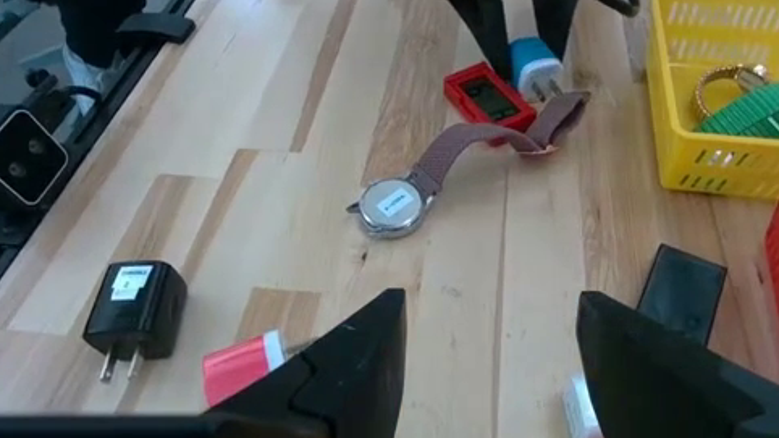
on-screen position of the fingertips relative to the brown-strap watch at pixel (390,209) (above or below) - below
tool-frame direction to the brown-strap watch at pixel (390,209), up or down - down
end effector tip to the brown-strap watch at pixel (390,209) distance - 0.195 m
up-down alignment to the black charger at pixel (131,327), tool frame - down: 0.071 m
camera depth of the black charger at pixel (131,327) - 0.235 m
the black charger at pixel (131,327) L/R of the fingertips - left
